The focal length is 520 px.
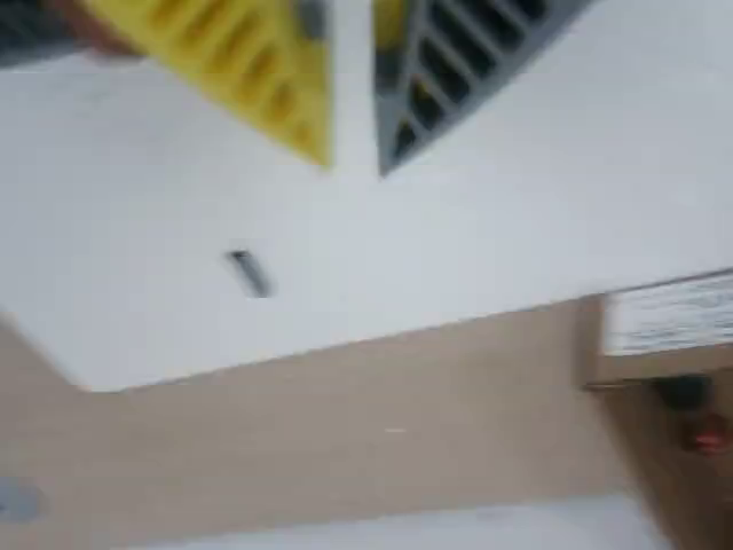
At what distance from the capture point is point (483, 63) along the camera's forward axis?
9.3 centimetres

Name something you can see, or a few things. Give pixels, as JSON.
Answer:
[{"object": "small dark grey cylinder", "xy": [246, 274]}]

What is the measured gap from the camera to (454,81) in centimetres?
9.8

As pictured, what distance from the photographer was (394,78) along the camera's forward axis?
0.103 metres

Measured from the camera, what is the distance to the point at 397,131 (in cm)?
11.4

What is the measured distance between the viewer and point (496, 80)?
91 mm

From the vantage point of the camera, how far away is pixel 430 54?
0.312 feet

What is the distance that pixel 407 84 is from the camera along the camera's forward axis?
102 mm

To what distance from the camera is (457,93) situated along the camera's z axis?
99 millimetres
